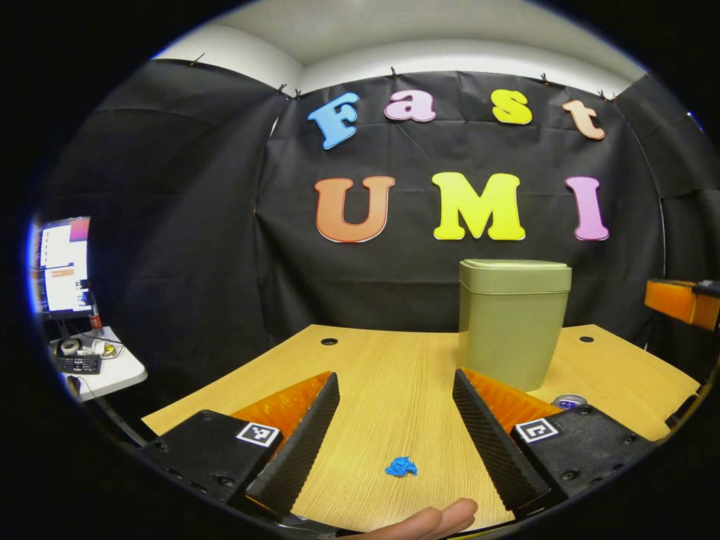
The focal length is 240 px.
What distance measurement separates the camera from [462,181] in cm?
76.9

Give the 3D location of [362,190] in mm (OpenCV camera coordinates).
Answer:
(2, -331, 844)

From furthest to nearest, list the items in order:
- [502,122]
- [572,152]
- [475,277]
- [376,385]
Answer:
[502,122]
[572,152]
[376,385]
[475,277]

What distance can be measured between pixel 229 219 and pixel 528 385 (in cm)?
105.5

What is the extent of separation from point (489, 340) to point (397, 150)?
0.833 metres

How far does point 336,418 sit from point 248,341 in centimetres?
67.0

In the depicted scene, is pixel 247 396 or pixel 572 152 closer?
pixel 247 396

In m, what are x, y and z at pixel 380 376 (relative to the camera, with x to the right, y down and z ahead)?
(0.037, 0.258, 0.468)

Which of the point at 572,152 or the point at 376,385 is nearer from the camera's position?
the point at 376,385

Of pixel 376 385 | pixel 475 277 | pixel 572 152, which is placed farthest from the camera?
pixel 572 152

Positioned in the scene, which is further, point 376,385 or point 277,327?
point 277,327

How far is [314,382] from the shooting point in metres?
0.127

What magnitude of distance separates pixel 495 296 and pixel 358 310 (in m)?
0.571

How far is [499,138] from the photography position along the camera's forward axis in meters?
0.718

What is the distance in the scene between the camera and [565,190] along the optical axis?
0.620m

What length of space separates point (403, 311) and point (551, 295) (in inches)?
21.64

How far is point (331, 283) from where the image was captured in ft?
2.804

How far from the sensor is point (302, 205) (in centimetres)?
88.4

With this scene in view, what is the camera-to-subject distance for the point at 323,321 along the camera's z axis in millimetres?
888

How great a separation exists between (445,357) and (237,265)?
79.9cm

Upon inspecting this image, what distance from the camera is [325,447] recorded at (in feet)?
0.828

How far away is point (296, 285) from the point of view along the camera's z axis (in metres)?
0.900

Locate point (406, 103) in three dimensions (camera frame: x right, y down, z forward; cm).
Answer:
(16.3, -83.7, 79.9)
